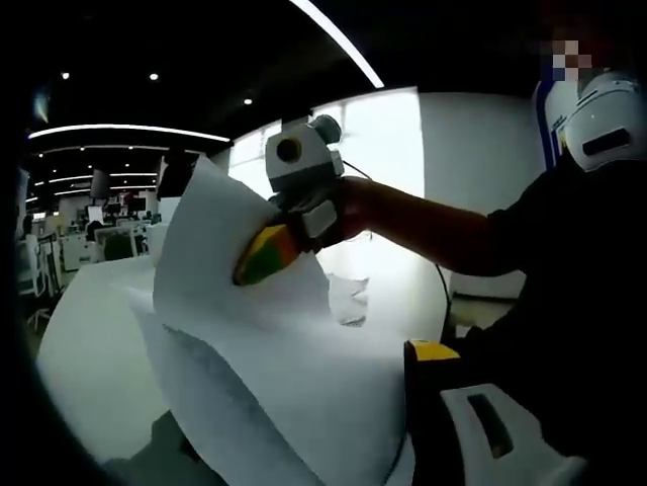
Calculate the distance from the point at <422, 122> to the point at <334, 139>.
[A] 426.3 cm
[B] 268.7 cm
B
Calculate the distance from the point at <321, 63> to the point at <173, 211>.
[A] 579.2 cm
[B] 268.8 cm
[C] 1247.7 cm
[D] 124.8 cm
B
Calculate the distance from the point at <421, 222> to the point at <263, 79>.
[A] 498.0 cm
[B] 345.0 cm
B
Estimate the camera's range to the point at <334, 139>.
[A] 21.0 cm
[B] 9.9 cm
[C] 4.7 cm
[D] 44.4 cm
A
